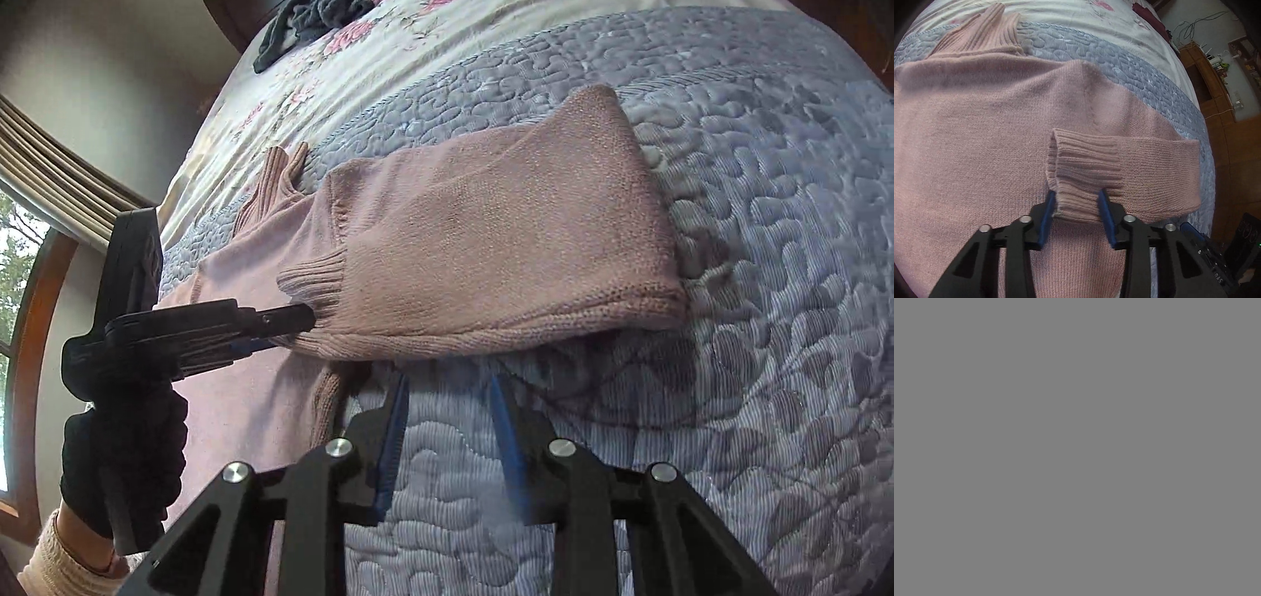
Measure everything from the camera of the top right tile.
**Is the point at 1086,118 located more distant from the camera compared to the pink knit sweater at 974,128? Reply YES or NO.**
YES

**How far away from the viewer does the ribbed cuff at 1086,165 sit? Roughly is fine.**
about 0.12 m

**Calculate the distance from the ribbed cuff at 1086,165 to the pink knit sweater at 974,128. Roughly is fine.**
about 0.11 m

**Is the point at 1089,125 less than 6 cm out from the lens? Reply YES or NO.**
NO

